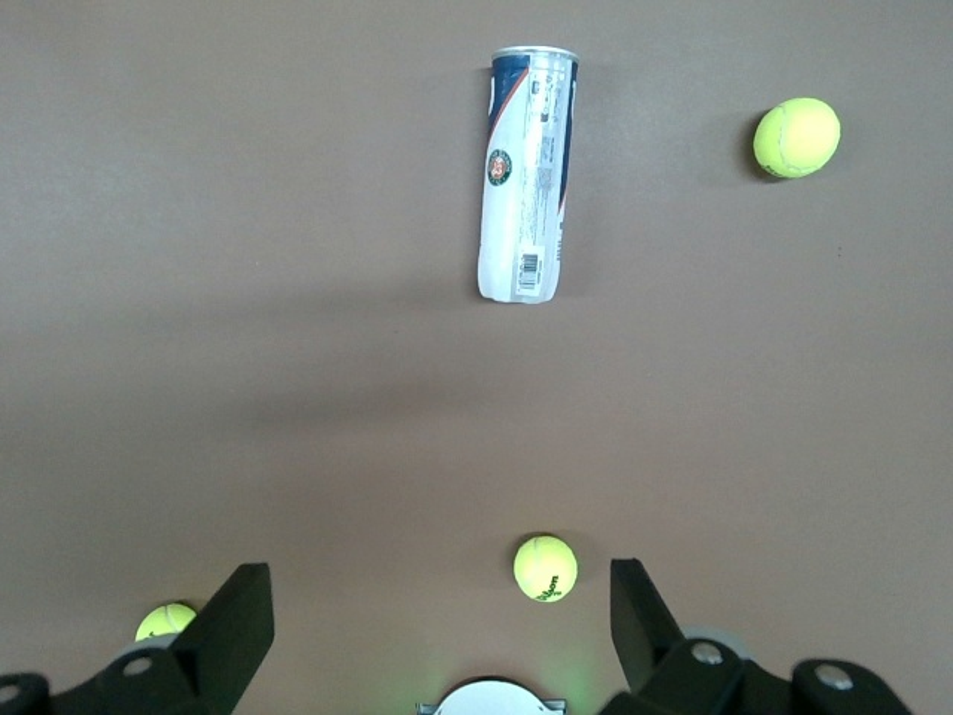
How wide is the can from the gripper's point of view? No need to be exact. About 70 millimeters across.
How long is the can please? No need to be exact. It measures roughly 208 millimeters.
